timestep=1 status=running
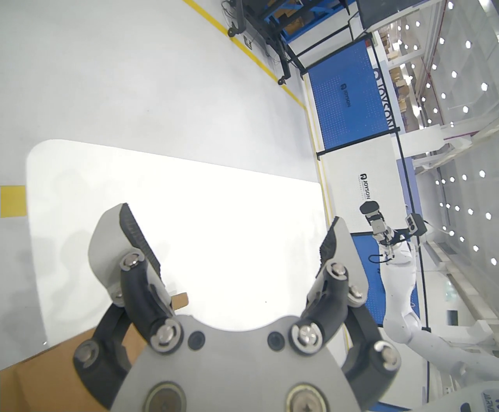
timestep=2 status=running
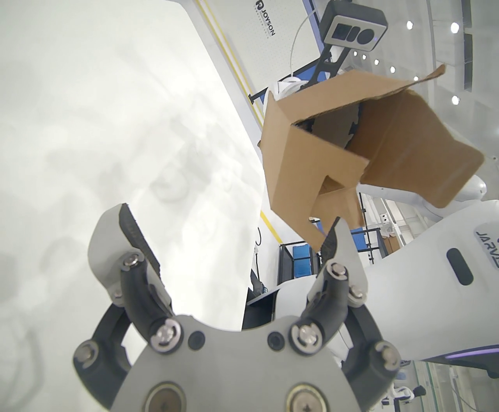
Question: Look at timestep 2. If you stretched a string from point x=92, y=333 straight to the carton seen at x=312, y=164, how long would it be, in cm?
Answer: 24.4 cm

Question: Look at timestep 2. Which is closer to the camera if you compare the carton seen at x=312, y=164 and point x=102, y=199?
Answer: the carton seen at x=312, y=164

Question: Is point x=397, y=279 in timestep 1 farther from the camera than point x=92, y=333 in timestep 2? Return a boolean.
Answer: true

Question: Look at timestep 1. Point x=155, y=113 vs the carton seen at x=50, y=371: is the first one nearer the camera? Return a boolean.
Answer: false

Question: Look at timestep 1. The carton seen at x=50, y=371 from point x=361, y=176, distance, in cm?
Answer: 359.9 cm

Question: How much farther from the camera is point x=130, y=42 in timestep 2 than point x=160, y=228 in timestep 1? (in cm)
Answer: 4.1 cm

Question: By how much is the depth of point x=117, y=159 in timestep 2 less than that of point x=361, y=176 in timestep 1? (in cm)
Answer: 271.9 cm

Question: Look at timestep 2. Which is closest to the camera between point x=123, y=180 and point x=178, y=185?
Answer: point x=123, y=180

